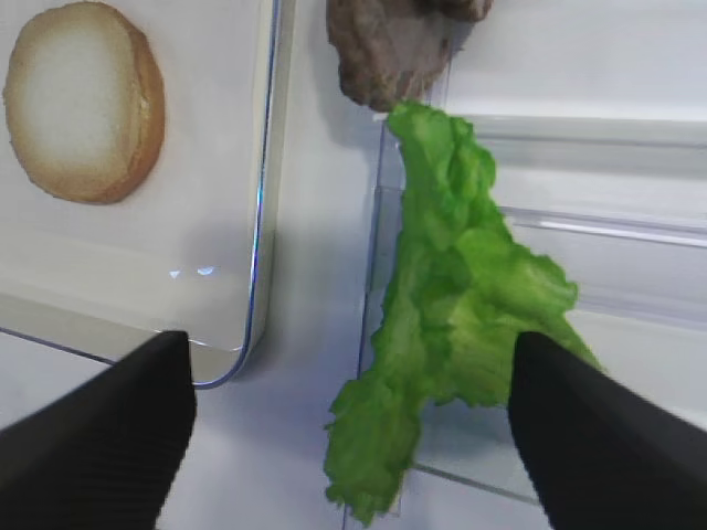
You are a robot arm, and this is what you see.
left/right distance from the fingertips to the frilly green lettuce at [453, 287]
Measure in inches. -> right: 1.0 inches
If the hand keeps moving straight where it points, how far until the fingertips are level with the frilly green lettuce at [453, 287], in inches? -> 0.7 inches
